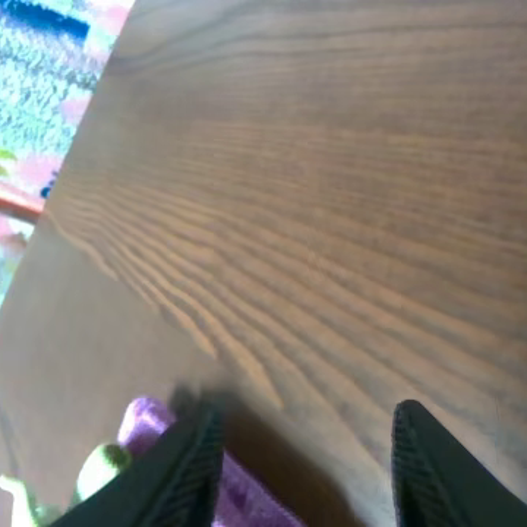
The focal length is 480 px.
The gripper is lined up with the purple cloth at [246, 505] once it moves 3 centimeters to the left and 11 centimeters down.
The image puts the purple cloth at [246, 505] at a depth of 21 centimeters.
